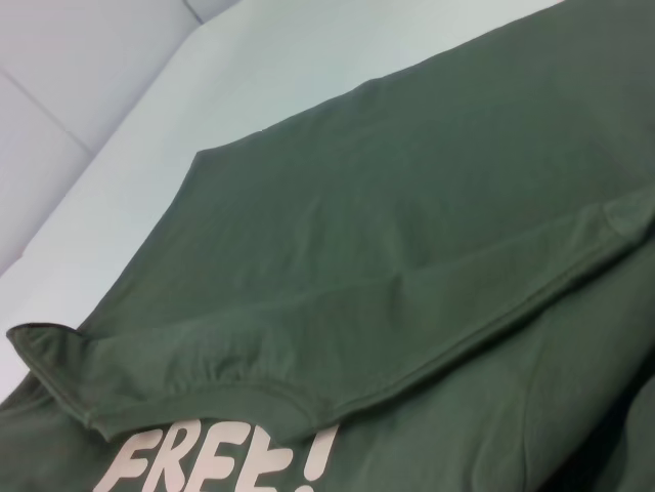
Need depth of point (470, 33) from the camera.
1. 50.8 centimetres
2. 243.0 centimetres
3. 23.2 centimetres
4. 111.1 centimetres
1

Give the depth of the curved hem at (430, 358) relative to the camera.
1. 52.4 centimetres
2. 29.4 centimetres
3. 166.4 centimetres
4. 93.4 centimetres
2

How far back from the lens is point (368, 259)?
1. 38.1 centimetres
2. 74.7 centimetres
1

I want to know how far point (55, 90) is from the camera.
1. 50.1 centimetres
2. 100.6 centimetres
2

Find the distance between point (470, 33) and point (127, 111).
1. 123.4 centimetres
2. 76.3 centimetres
2

Along the viewing direction, how far away is point (127, 111)?
1. 110.2 centimetres
2. 55.6 centimetres
3. 218.5 centimetres
1

Which is nearer to us in this shot, point (146, 217) or point (580, 229)?
1. point (580, 229)
2. point (146, 217)
1

